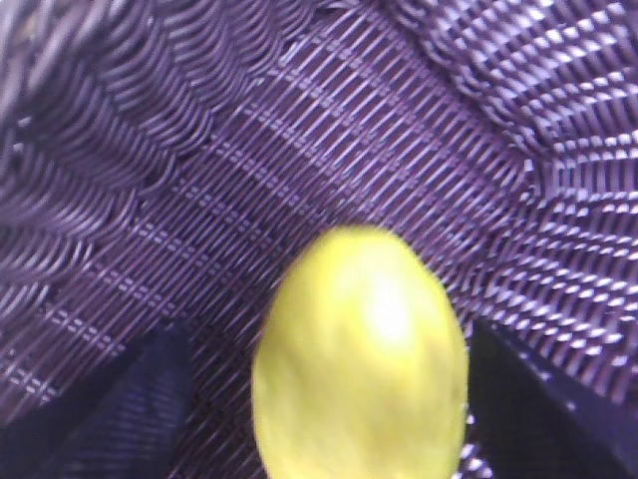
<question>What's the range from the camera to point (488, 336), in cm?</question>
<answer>Approximately 10.8 cm.</answer>
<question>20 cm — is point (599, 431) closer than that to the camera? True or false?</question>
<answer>true</answer>
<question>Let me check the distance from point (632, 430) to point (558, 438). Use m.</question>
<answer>My estimate is 0.011 m.</answer>
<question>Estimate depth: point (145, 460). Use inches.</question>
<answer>3.7 in or so.</answer>
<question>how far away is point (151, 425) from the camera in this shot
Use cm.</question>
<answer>Somewhere near 9.7 cm.</answer>
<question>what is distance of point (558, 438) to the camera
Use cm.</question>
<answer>Looks like 7.9 cm.</answer>
